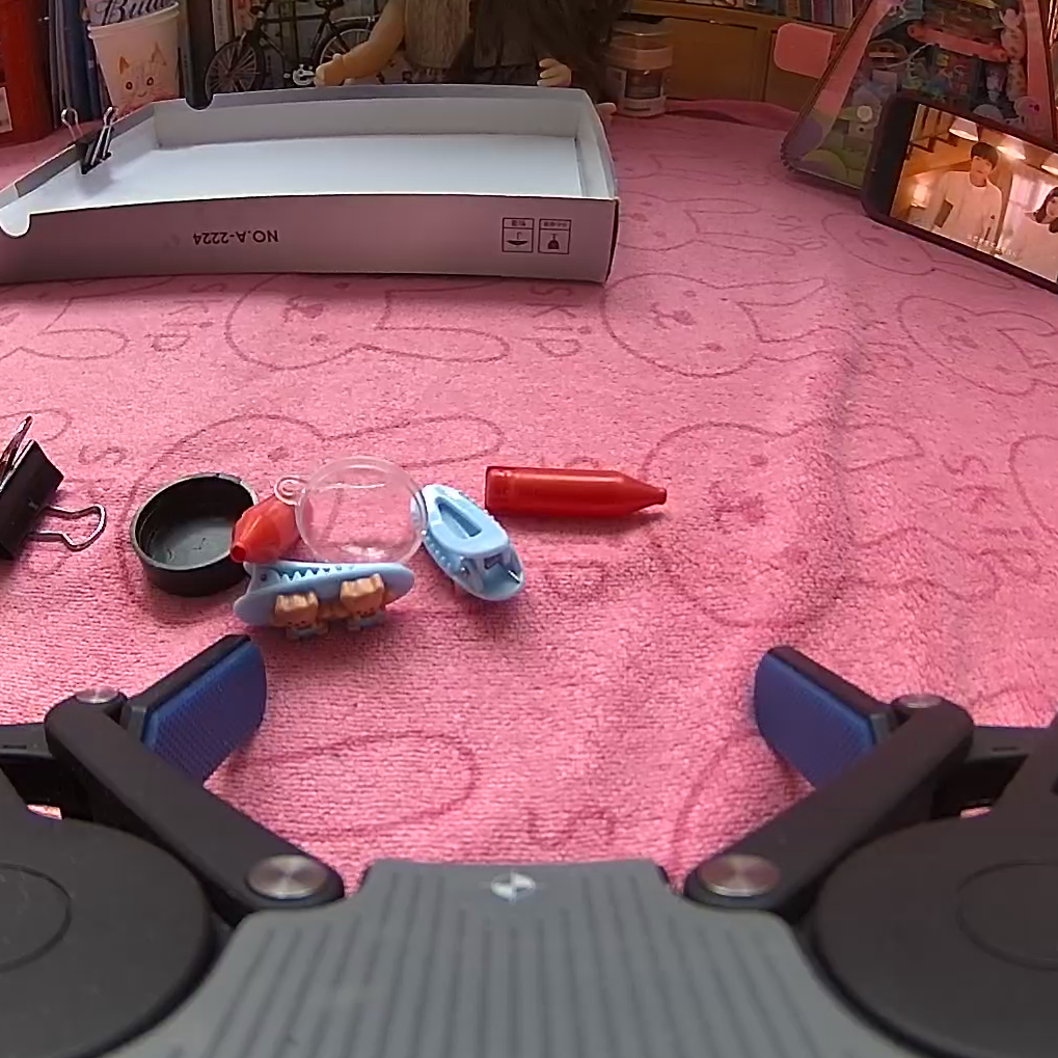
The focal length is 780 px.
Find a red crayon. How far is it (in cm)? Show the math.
Position in the image: (568, 493)
Endpoints: (484, 489), (665, 497)
Size in the image = sqrt((665 - 484)**2 + (497 - 489)**2) = 181 px
True size ~ 4.6 cm
Depth = focal length * true size / size in the image = 780 * 4.6 / 181 = 19.8 cm
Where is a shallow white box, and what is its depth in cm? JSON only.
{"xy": [367, 169], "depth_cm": 40.8}
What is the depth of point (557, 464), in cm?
21.5
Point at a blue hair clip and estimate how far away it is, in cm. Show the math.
Position in the image: (464, 540)
Endpoints: (441, 568), (492, 517)
Size in the image = sqrt((492 - 441)**2 + (568 - 517)**2) = 72 px
True size ~ 1.6 cm
Depth = focal length * true size / size in the image = 780 * 1.6 / 72 = 17.3 cm
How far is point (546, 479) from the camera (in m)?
0.194
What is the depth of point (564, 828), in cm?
13.2
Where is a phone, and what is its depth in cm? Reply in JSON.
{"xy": [954, 179], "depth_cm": 36.5}
